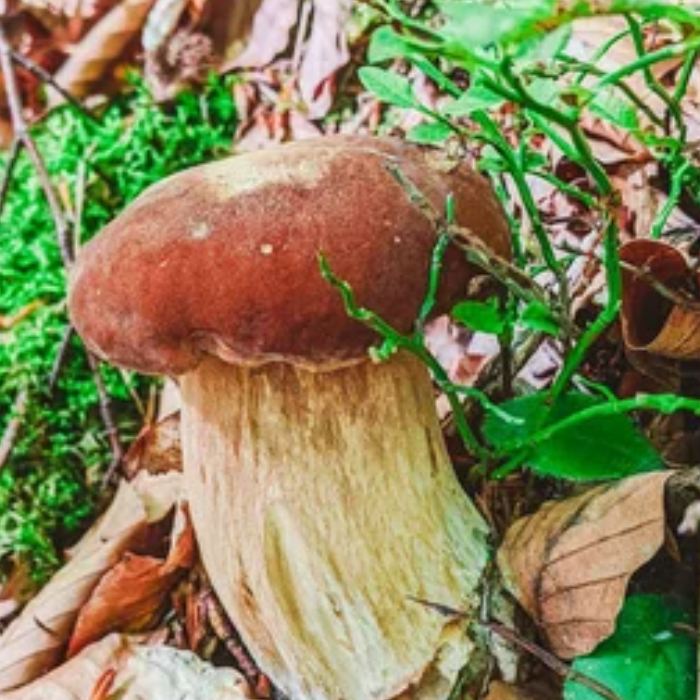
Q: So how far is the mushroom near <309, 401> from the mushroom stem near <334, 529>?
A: 24 mm.
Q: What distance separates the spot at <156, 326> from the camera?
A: 240 mm.
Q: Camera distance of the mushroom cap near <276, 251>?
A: 231 mm.
